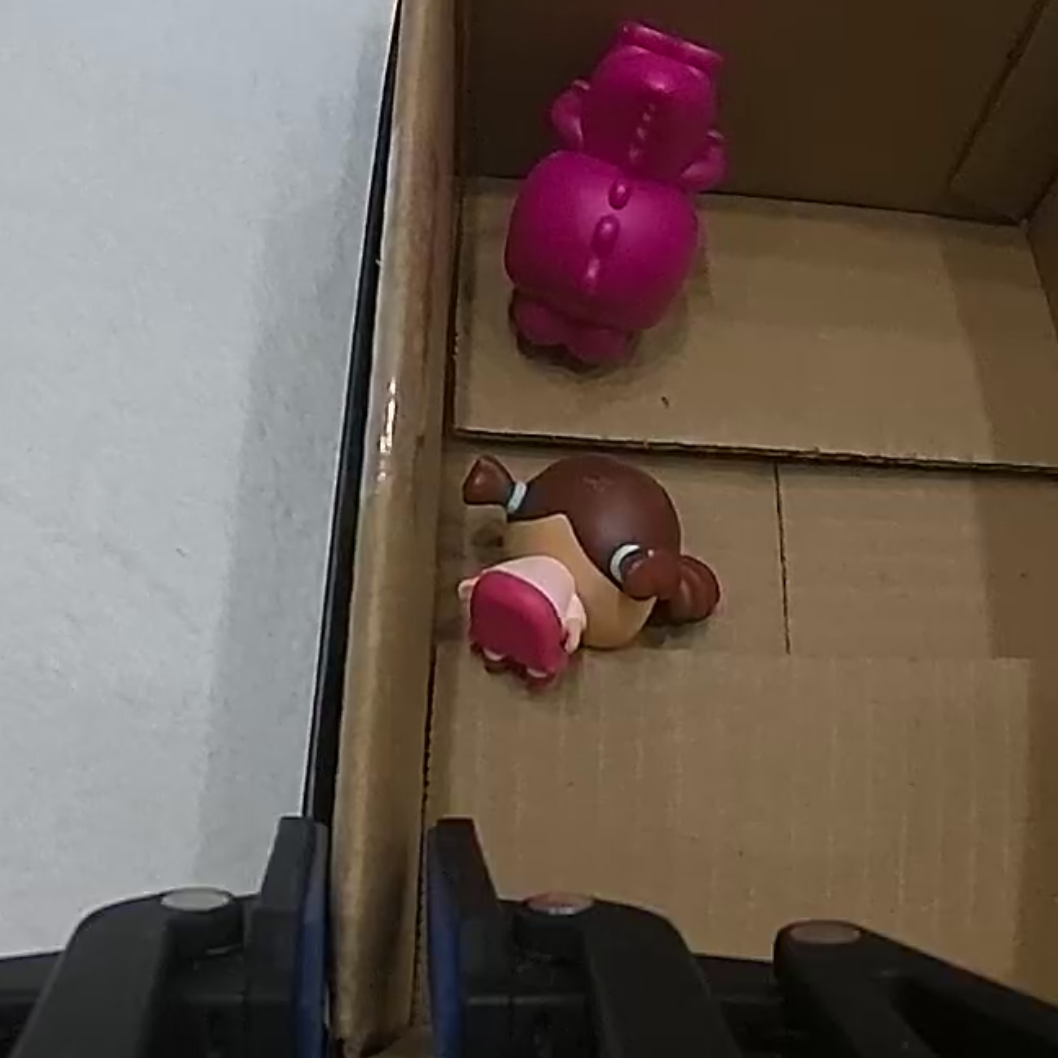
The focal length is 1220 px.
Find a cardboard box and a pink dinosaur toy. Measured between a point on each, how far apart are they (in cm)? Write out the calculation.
Cardboard box: at (995, 400), depth ≈ 22.6 cm
Pink dinosaur toy: at (604, 222), depth ≈ 20.1 cm
Gap in the image plane ≈ 9.1 cm
Depth gap = 22.6 − 20.1 = 2.5 cm
Total distance = √(gap in the image plane² + depth gap²) = √(9.1² + 2.5²) = 9.4 cm
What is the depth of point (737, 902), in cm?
19.4
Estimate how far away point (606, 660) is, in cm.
20.9
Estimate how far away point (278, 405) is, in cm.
24.6
